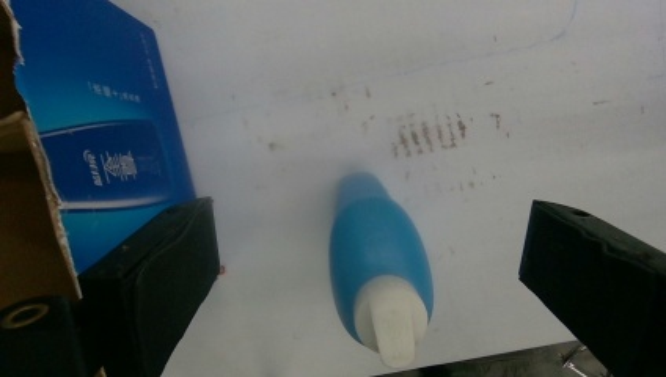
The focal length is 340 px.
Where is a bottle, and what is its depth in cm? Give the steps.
Pixel: (380, 267)
Edge pixels: (332, 276), (427, 264)
Span in the image = sqrt((427 - 332)^2 + (276 - 264)^2) = 96 px
True span: about 5.0 cm
Depth = focal length * true span / span in the image = 340 * 5.0 / 96 = 17.7 cm
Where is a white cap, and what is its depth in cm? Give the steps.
Pixel: (390, 308)
Edge pixels: (355, 321), (426, 321)
Span in the image = 426 - 355 = 71 px
True span: about 3.1 cm
Depth = focal length * true span / span in the image = 340 * 3.1 / 71 = 14.8 cm
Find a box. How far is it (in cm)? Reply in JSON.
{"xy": [96, 173], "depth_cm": 20.3}
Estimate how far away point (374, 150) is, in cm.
32.6
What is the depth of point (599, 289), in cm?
7.1
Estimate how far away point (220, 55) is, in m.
0.315
